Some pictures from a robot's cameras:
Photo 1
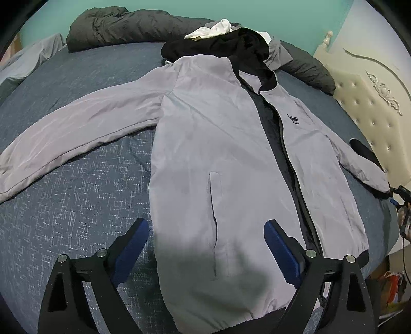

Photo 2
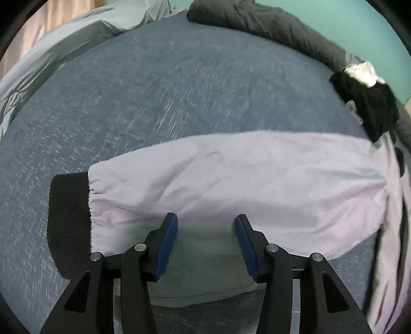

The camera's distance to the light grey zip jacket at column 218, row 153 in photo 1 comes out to 246 mm.
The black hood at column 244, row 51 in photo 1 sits 430 mm from the camera.
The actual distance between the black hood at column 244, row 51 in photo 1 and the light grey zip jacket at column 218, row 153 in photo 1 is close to 461 mm.
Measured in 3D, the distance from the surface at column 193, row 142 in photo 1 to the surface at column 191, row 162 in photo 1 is 35 mm.
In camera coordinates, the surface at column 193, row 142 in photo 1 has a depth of 239 mm.
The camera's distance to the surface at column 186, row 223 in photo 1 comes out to 174 mm.
